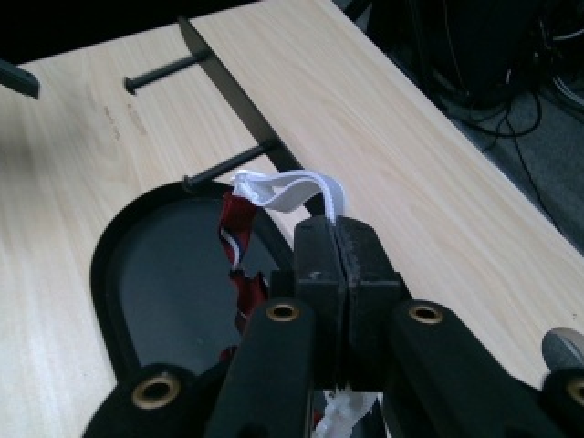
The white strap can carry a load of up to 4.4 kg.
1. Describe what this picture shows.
A black gripper holds a white and dark red strap above a black tray, with a black rack with two pegs lying on a light wooden table.
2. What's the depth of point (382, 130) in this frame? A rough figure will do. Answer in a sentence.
From where the picture was taken, point (382, 130) is about 44 centimetres away.
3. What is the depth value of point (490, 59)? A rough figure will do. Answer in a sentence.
Point (490, 59) appears at a camera distance of 123 centimetres.
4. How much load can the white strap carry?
Up to 4.4 kg
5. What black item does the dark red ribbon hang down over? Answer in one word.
Tray
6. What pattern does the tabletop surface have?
Light wood grain
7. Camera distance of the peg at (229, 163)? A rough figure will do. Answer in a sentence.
The distance from the camera to the peg at (229, 163) is 17 centimetres.
